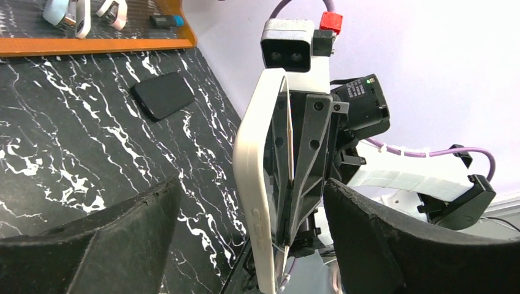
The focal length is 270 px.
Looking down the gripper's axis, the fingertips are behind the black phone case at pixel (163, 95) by 33.0 centimetres.
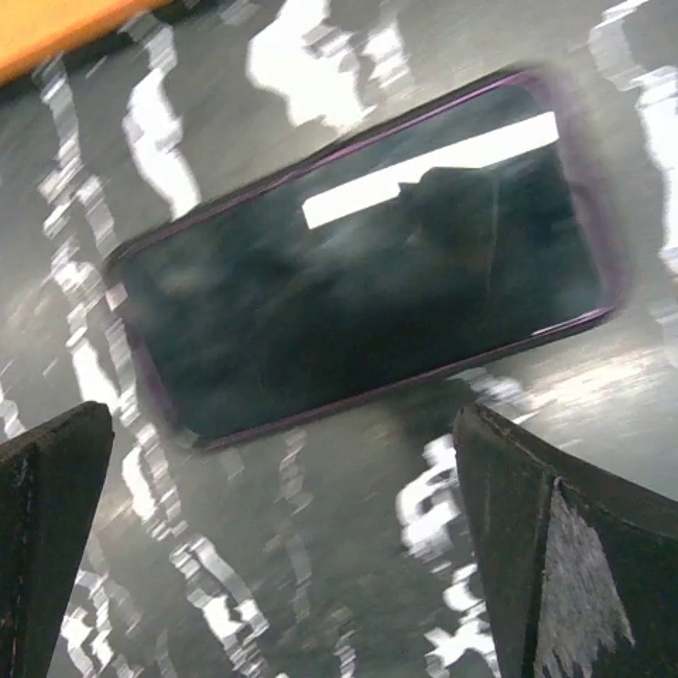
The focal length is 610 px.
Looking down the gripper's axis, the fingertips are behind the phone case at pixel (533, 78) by 8.5 centimetres.
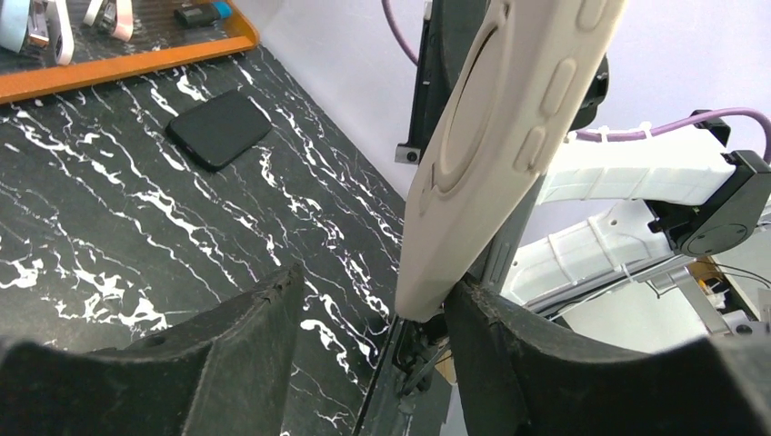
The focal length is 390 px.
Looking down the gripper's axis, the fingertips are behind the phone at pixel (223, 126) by 33.4 centimetres.
